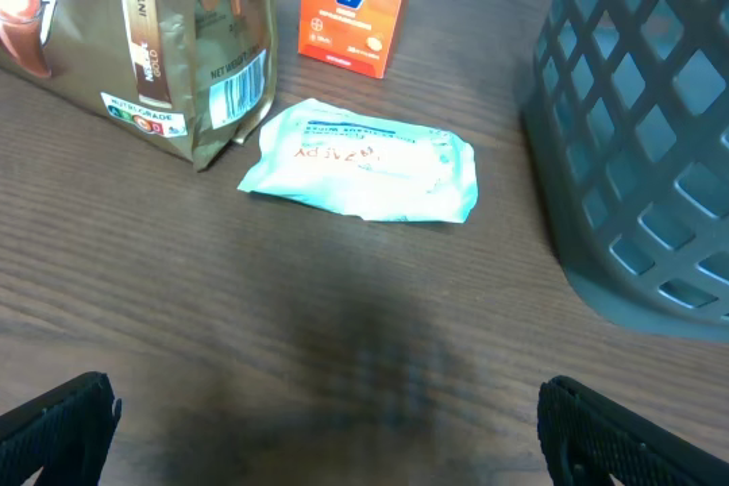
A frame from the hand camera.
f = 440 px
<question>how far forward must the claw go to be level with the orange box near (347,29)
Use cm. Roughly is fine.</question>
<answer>about 27 centimetres</answer>
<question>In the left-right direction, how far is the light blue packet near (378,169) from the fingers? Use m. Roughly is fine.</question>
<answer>0.03 metres to the right</answer>
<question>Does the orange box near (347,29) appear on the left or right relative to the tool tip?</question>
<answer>right</answer>
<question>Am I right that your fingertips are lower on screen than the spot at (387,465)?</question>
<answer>no</answer>
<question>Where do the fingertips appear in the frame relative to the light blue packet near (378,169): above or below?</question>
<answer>below</answer>
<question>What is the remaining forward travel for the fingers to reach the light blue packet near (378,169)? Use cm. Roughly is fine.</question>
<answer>about 16 centimetres</answer>
